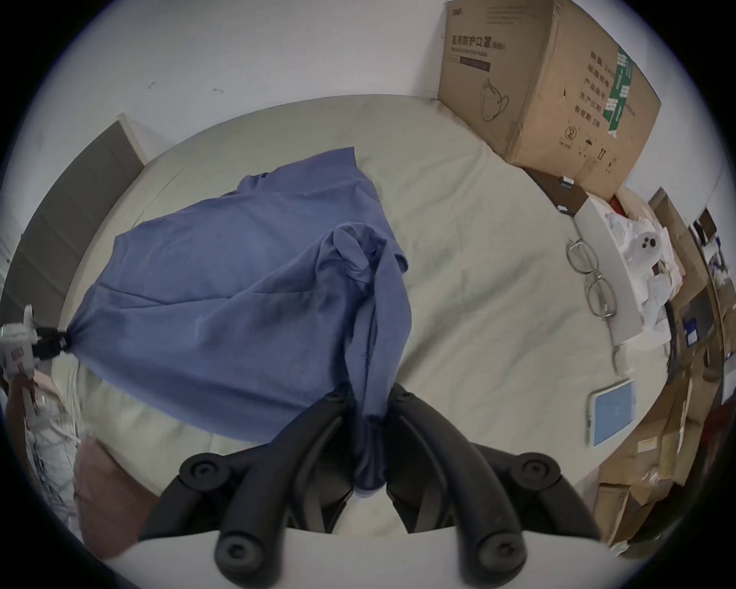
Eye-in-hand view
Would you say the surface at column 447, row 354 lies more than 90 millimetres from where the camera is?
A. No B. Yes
B.
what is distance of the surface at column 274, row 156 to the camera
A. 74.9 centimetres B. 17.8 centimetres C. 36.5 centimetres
C.
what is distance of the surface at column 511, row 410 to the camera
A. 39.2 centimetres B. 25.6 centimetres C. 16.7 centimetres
C.
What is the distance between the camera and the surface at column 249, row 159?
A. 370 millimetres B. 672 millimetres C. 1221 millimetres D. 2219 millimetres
A.
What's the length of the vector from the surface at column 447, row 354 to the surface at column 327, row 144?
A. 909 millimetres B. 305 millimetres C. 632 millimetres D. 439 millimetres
D.
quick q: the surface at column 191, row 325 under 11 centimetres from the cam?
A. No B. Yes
A.
